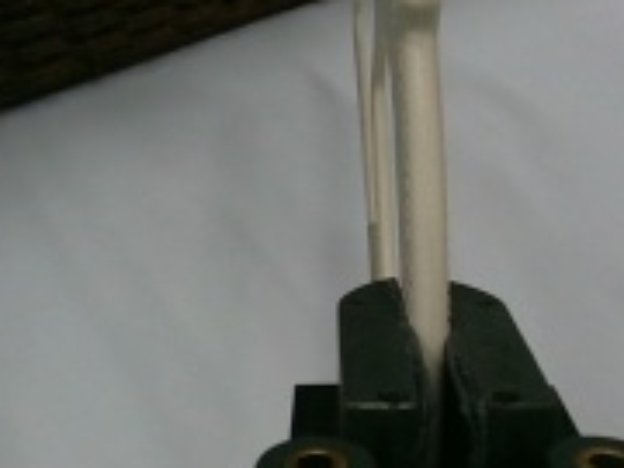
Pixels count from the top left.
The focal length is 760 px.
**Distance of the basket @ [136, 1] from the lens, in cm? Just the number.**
36.1

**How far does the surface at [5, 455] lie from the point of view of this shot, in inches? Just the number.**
9.1

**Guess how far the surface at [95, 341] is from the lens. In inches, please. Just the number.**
10.3

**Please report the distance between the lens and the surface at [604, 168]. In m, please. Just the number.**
0.310

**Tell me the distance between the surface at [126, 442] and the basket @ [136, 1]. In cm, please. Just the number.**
21.5

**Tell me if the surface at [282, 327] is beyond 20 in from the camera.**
No

